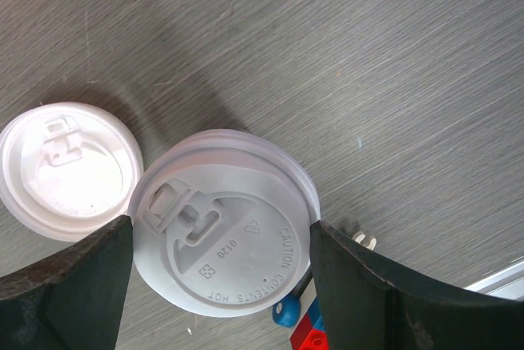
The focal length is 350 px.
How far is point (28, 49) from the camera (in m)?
0.23
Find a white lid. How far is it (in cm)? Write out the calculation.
Position in the image: (66, 153)
Edges: (4, 203), (129, 131)
Apparent size = sqrt((129 - 4)^2 + (203 - 131)^2) = 144 px
Real size ≈ 9.3 cm
Depth = focal length * real size / apparent size = 350 * 9.3 / 144 = 22.6 cm
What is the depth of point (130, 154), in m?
0.23
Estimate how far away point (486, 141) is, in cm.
26.7
